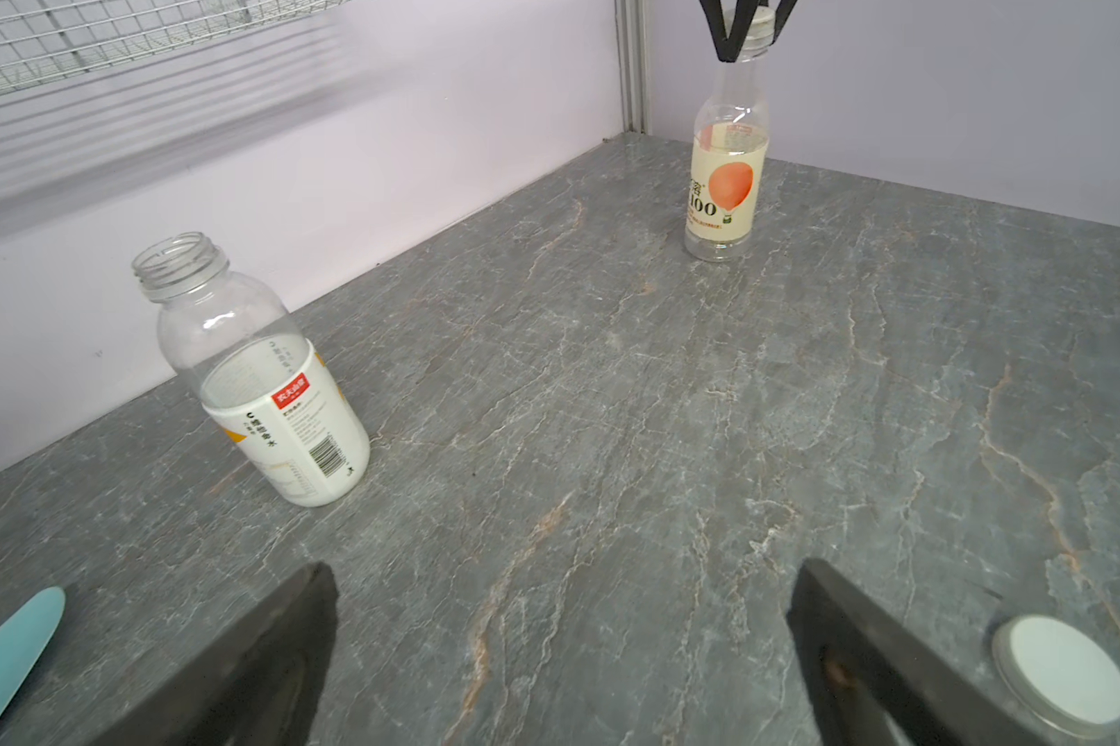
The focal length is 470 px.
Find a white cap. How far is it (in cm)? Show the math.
Pixel: (1062, 674)
Edges: (1033, 710), (1090, 639)
Size in pixels = sqrt((1090 - 1033)**2 + (710 - 639)**2) = 91 px
True size ~ 4.0 cm
Distance = focal length * true size / size in pixels = 470 * 4.0 / 91 = 20.7 cm
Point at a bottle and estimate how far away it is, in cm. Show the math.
Pixel: (234, 345)
Edges: (157, 244), (346, 491)
Size in pixels = sqrt((346 - 157)**2 + (491 - 244)**2) = 311 px
True size ~ 18.1 cm
Distance = focal length * true size / size in pixels = 470 * 18.1 / 311 = 27.4 cm
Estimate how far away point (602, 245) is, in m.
0.532
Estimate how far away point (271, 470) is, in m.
0.300
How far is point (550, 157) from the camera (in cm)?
75.6
